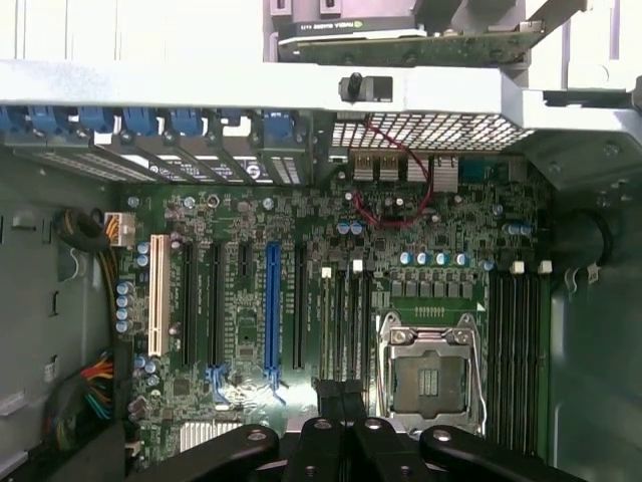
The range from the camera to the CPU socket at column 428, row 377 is 290 mm.
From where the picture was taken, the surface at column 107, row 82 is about 142 mm away.
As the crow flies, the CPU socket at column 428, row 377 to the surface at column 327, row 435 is 211 mm.
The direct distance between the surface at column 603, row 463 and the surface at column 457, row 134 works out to 219 mm.
